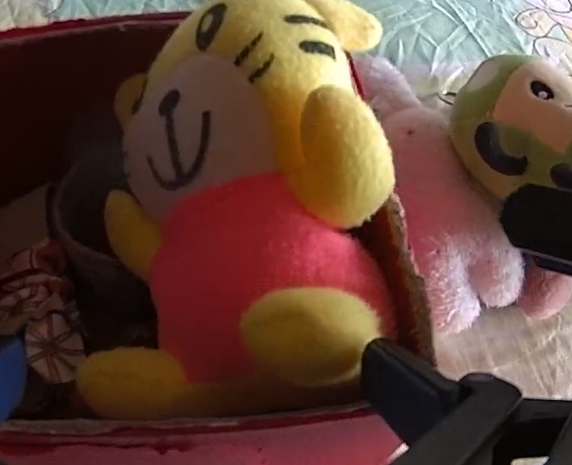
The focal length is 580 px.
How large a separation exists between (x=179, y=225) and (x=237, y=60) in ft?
0.20

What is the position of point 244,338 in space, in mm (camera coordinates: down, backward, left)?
(33, -179, 12)

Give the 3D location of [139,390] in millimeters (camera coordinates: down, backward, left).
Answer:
(57, -195, 51)

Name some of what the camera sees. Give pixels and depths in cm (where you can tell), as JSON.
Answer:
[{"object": "yellow tiger plush", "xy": [244, 155], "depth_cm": 18.9}, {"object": "green plush", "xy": [562, 124], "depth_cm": 24.0}, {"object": "red cardboard box", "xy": [167, 464]}, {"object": "pale pink plush", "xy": [446, 217], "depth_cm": 29.0}]

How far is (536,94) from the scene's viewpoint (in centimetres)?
25.1

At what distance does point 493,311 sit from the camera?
1.048 feet

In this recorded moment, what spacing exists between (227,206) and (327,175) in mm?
36

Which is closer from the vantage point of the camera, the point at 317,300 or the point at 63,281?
the point at 317,300

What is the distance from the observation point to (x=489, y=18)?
0.50 meters

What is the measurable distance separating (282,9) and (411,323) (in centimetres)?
11.5

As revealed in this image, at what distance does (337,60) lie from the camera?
0.623 ft

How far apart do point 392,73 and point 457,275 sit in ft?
0.41

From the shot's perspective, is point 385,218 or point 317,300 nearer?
point 317,300

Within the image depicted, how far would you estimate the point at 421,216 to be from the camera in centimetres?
29.3

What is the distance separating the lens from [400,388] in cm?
12.1

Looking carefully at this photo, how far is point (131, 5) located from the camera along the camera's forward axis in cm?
47.7

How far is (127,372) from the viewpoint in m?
0.20

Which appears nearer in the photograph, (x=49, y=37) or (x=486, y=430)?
(x=486, y=430)
